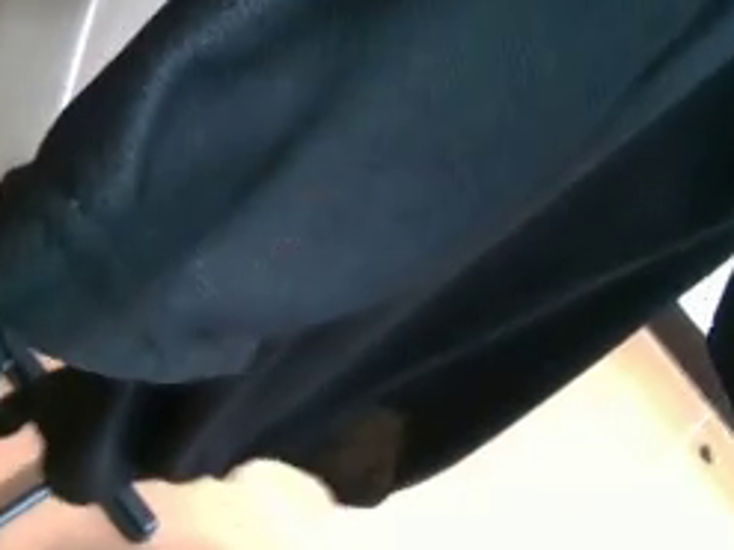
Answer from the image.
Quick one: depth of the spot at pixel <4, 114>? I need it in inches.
The spot at pixel <4, 114> sits about 37.2 in away.
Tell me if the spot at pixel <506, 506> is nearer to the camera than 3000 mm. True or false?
true
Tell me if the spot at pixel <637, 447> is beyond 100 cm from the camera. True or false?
true
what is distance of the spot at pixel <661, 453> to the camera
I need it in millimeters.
That's 1707 mm.
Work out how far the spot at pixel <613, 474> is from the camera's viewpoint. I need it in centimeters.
Maybe 163.7 cm.
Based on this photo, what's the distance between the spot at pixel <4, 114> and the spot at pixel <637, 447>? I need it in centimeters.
That's roughly 120.1 cm.
